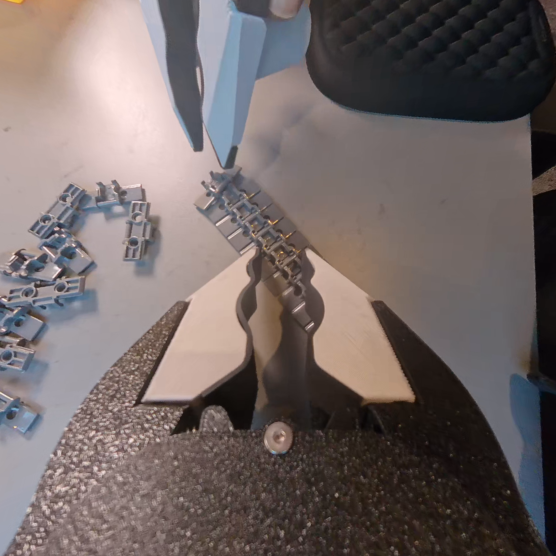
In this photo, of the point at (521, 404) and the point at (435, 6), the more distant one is the point at (435, 6).
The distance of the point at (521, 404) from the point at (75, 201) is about 0.289 metres.
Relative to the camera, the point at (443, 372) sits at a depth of 0.069 metres.
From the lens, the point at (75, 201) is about 0.157 metres away.
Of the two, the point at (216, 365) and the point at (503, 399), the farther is the point at (503, 399).
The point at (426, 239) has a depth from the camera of 0.163 metres.
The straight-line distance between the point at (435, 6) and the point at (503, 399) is 0.272 metres.
